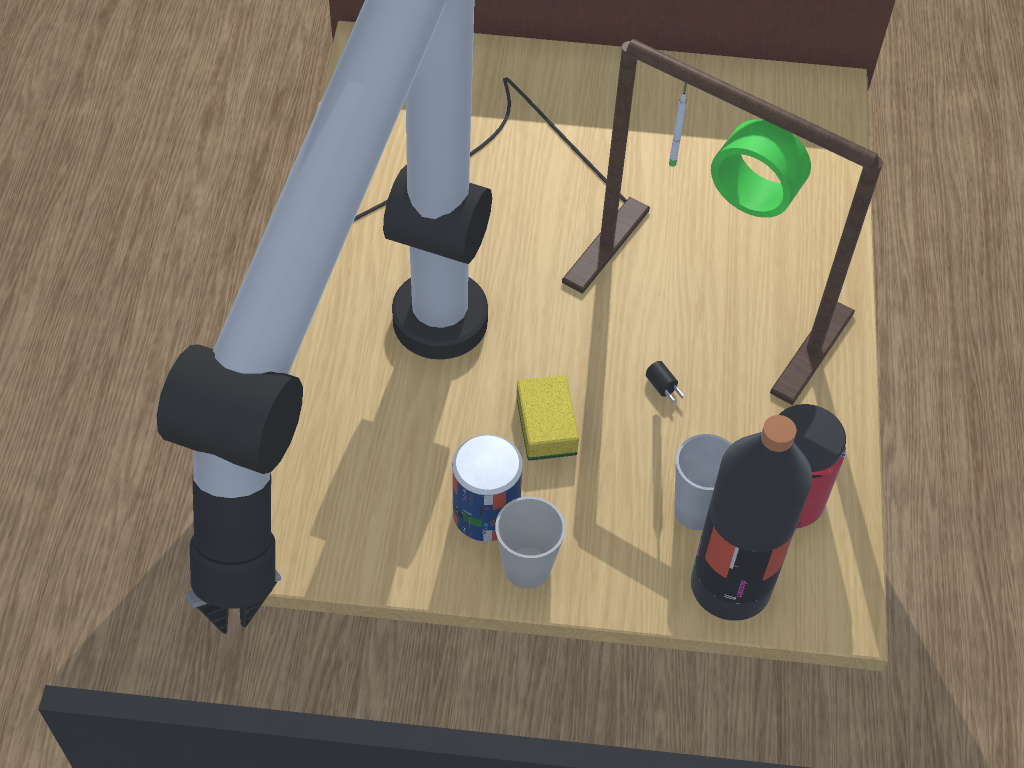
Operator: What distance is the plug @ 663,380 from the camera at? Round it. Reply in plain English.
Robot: Around 1.8 m.
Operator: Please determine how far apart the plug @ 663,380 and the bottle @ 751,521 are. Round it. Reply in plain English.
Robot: About 0.3 m apart.
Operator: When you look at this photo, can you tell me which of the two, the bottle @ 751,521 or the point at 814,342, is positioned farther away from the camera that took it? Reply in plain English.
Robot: It would be the point at 814,342.
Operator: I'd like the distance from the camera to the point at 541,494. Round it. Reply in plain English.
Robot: About 1.7 m.
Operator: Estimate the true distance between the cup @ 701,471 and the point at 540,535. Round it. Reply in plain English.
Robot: Close to 0.2 m.
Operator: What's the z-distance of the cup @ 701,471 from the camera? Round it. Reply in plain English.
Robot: The depth is 1.7 m.
